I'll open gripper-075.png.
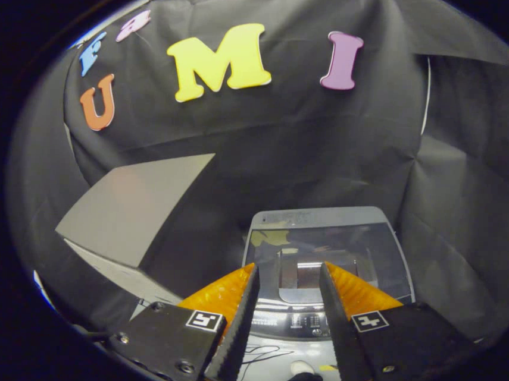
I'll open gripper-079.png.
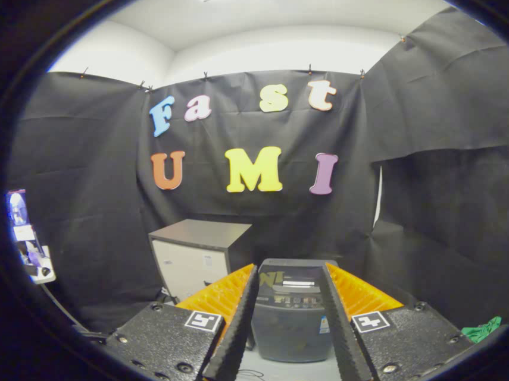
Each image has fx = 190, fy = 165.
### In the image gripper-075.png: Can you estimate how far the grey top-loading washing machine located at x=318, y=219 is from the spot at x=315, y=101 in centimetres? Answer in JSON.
{"value_cm": 48.2}

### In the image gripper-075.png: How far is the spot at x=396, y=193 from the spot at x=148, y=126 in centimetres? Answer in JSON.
{"value_cm": 112.1}

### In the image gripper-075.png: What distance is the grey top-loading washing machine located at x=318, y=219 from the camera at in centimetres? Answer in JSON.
{"value_cm": 43.0}

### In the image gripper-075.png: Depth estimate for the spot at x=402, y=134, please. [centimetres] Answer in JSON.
{"value_cm": 54.5}

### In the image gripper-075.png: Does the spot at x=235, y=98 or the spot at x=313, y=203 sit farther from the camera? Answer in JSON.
{"value": "spot at x=313, y=203"}

